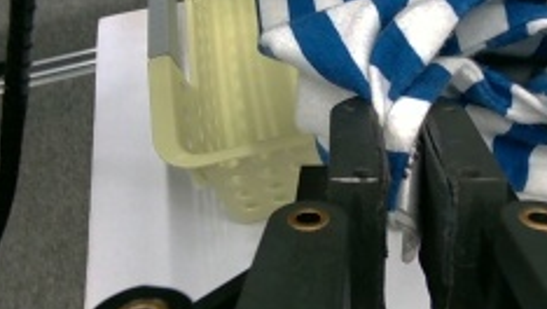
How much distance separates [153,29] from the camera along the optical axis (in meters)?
0.260

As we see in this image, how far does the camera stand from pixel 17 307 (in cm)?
102.8

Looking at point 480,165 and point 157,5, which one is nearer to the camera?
point 480,165

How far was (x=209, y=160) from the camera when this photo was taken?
21.1 cm

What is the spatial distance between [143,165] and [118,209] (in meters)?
0.030

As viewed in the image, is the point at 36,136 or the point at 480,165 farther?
the point at 36,136

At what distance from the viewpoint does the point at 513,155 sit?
117 mm

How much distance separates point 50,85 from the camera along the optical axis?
1.332 meters

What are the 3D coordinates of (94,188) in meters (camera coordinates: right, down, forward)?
(-0.103, 0.019, 0.320)

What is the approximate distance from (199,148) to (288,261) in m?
0.198

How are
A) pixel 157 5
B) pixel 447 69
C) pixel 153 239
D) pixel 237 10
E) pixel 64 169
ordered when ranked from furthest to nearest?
1. pixel 64 169
2. pixel 237 10
3. pixel 153 239
4. pixel 157 5
5. pixel 447 69

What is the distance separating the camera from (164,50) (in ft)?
0.820

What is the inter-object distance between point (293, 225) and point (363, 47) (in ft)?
0.161

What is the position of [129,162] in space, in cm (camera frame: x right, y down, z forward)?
(-8.5, 0.4, 32.5)

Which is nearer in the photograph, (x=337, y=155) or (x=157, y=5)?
(x=337, y=155)

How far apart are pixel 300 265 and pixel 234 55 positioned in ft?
0.992

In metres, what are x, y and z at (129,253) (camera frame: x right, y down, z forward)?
(-0.075, 0.052, 0.292)

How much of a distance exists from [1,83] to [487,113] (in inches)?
57.37

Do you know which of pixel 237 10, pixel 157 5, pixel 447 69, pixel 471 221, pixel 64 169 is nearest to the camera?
pixel 471 221

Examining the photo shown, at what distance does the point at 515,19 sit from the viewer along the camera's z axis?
10.1 cm

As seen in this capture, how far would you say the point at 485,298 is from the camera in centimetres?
7.7

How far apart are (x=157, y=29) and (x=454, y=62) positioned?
188mm

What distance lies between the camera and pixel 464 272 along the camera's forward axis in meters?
0.078
